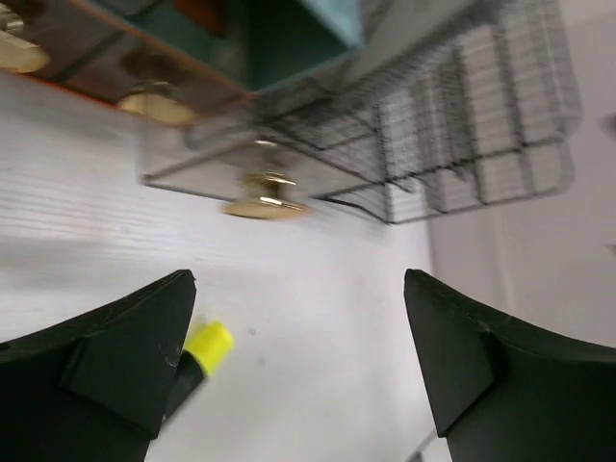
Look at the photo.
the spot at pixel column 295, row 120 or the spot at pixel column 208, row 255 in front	The spot at pixel column 208, row 255
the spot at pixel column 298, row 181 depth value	17.4 cm
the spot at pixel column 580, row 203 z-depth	67.2 cm
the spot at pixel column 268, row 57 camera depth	20.4 cm
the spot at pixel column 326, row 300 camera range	41.7 cm
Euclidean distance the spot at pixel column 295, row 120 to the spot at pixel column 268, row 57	16.8 cm
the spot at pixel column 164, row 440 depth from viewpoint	22.8 cm
